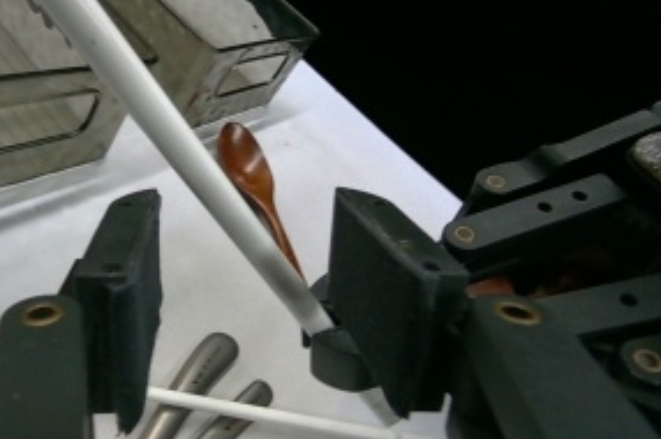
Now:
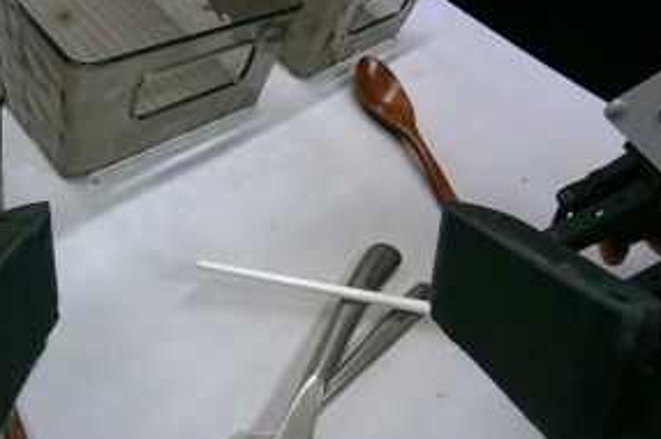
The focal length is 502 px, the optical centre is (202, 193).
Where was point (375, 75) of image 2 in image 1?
[239, 142]
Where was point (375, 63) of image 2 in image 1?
[240, 130]
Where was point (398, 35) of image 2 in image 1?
[270, 104]
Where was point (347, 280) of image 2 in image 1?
[172, 379]
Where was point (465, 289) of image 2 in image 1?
on the gripper
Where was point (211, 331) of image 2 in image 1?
out of view
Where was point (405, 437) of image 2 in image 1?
out of view
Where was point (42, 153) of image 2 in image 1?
out of view
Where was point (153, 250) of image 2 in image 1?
out of view
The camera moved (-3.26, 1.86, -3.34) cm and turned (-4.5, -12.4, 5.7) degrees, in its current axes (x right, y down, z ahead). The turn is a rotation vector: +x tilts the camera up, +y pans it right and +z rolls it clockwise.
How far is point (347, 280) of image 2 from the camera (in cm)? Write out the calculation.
Match in image 1: (172, 379)
Lens distortion: small
With the camera's turn undone = (172, 379) rotated by (4.5, 12.4, -5.7) degrees = (297, 334)
Parallax in y = 334 - 280 = 54 px
Pixels from centre = 334 - 193 = 141 px
Depth = (focal length × move down - pixels from centre × move ahead) / parallax = (502 × 1.86 - 141 × (-3.34)) / 54 = (933.72 - (-470.94)) / 54 = 1404.66 / 54 = 26.0 cm
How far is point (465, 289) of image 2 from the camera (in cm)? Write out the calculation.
Match in image 1: it moves with the camera, so can't triangulate
Estimated depth ≈ 8.6 cm
